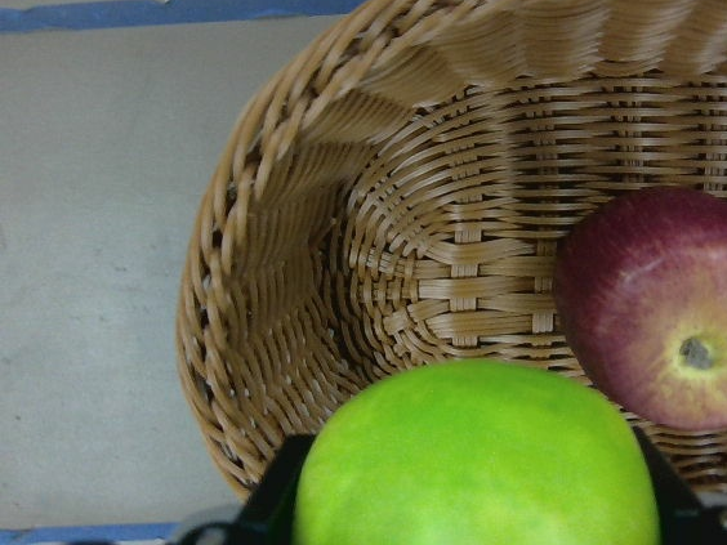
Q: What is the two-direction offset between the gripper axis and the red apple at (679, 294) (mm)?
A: It's 65 mm right and 39 mm up.
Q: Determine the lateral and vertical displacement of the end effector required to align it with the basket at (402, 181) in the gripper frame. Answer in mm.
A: Move the gripper 17 mm left and 70 mm up.
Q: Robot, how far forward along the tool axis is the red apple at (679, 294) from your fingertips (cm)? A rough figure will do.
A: I'd say 2 cm.
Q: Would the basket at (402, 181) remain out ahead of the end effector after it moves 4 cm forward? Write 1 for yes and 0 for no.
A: 1
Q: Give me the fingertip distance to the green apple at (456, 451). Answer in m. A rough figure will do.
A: Looks like 0.05 m.
